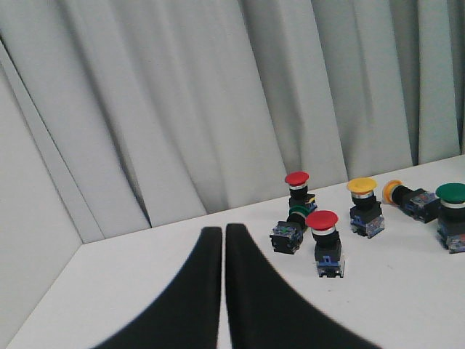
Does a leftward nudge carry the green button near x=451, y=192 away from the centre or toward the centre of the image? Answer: toward the centre
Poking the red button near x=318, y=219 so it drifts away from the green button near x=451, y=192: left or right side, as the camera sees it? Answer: right
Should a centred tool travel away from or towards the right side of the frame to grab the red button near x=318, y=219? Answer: towards
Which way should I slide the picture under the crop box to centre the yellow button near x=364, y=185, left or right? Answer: left
